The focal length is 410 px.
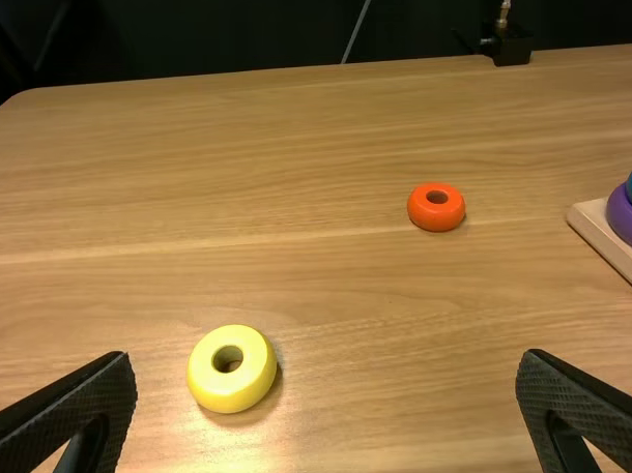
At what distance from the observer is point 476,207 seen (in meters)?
0.33

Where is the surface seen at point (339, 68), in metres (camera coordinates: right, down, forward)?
(0.032, -0.234, 0.561)

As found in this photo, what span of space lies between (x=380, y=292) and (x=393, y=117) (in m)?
0.25

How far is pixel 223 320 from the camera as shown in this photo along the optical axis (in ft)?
0.85

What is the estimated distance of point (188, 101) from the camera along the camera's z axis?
509 mm

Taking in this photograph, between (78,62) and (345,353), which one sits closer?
(345,353)

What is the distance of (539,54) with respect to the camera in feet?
1.83

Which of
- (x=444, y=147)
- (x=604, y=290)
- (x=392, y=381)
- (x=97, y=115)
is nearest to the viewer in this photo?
(x=392, y=381)

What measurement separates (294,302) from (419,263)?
92 millimetres

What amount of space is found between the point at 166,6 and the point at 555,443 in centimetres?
67.7

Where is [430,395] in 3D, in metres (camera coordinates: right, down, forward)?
(0.061, 0.085, 0.214)

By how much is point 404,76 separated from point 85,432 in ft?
1.79

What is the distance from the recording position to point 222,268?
0.29m

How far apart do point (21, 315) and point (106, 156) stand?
20.3 cm

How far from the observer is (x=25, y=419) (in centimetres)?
6.1

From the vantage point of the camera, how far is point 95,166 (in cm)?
41.1

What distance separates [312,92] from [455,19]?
0.29m

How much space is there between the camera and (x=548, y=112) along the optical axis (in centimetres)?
43.4

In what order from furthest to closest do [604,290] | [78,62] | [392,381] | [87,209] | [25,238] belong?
[78,62], [87,209], [25,238], [604,290], [392,381]

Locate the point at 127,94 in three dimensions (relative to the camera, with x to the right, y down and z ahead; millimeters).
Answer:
(-251, -190, 540)

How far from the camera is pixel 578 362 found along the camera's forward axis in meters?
0.22

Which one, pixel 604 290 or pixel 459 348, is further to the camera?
pixel 604 290
